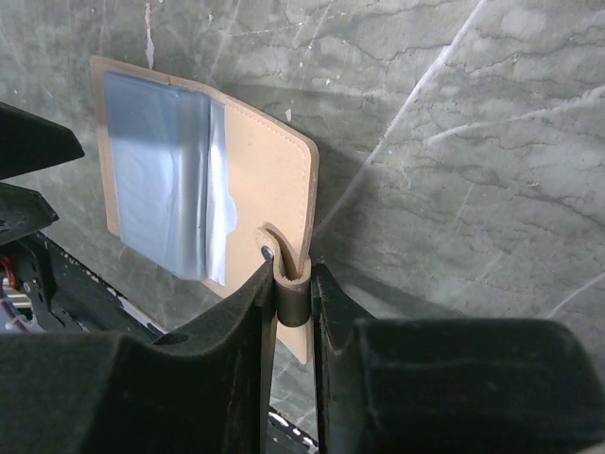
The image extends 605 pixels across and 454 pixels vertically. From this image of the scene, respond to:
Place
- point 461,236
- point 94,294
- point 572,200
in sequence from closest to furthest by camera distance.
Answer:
point 572,200 → point 461,236 → point 94,294

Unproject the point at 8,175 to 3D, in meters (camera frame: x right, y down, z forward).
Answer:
(-0.140, -0.023, 0.171)

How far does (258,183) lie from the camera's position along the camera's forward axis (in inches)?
5.87

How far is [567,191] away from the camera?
103 mm

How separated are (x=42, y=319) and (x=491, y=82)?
0.431 metres

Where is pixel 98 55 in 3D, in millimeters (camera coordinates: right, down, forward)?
(-112, -90, 196)

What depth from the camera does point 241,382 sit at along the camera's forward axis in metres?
0.067

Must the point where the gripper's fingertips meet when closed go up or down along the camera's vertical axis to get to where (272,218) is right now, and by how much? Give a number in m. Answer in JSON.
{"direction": "up", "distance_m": 0.019}

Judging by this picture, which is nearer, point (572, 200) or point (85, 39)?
point (572, 200)

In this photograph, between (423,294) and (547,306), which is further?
(423,294)

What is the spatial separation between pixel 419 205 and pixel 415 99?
0.035 metres

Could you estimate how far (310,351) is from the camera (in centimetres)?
16.3

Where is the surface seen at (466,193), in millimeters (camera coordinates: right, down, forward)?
(50, -10, 118)

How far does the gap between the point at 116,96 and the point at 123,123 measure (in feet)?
0.044

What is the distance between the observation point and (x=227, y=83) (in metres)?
0.155

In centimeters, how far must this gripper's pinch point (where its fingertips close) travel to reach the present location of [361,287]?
2.6

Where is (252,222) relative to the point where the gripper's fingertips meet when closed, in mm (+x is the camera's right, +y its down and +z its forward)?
(-21, -18, 9)

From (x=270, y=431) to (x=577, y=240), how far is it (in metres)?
0.192

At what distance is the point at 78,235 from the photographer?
27.9 cm

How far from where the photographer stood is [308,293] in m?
0.135

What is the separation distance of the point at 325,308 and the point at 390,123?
0.218 feet

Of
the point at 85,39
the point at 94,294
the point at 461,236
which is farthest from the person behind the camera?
the point at 94,294

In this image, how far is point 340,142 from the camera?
0.446 ft

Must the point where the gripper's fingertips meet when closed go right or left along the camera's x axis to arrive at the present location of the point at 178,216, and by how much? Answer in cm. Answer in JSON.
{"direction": "left", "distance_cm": 6.0}

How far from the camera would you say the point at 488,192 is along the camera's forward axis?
11.4cm

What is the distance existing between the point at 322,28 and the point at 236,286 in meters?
0.120

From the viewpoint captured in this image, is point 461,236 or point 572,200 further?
point 461,236
